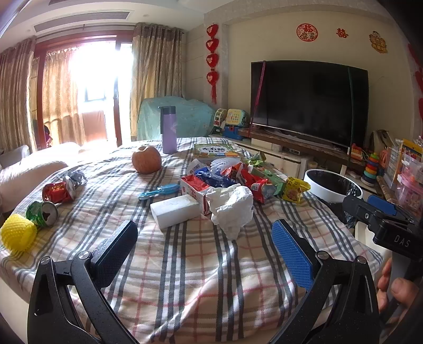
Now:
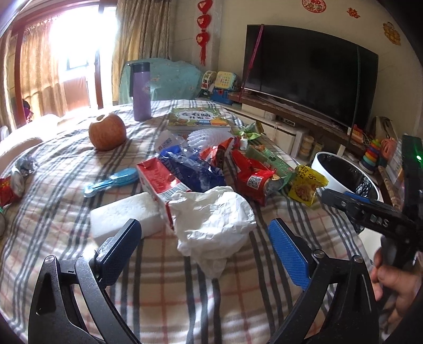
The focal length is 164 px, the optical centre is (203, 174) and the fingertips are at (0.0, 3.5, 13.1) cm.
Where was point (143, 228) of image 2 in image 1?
[188, 213]
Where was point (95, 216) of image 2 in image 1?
[155, 206]
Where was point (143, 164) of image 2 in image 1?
[185, 178]
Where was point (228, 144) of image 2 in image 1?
[238, 167]
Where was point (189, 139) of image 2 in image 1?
[212, 165]
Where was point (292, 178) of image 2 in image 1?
[284, 187]
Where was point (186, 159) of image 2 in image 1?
[212, 174]
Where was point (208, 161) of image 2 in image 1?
[226, 176]
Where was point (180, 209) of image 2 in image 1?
[212, 198]
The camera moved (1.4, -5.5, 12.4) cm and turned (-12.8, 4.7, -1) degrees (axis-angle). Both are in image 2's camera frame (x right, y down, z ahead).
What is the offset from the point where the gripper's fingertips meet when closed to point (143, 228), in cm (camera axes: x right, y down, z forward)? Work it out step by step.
In image 1: (188, 213)
Lens distortion: too large to triangulate
Estimated depth ≈ 15.9 cm
Right of the camera ≈ -6.3 cm
Down from the camera ≈ 5.8 cm
From the fingertips = (right, down, depth) − fingertips = (-6.3, 5.8, 15.9) − (0.0, 3.5, 13.1) = (-6.3, 2.3, 2.8) cm
Between the fingers? no
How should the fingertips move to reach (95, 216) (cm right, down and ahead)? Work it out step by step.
In image 1: (155, 206)
Lens distortion: too large to triangulate
Estimated depth ≈ 15.1 cm
Right of the camera ≈ -12.3 cm
Down from the camera ≈ 4.7 cm
From the fingertips = (right, down, depth) − fingertips = (-12.3, 4.7, 15.1) − (0.0, 3.5, 13.1) = (-12.3, 1.2, 2.0) cm
Between the fingers? no
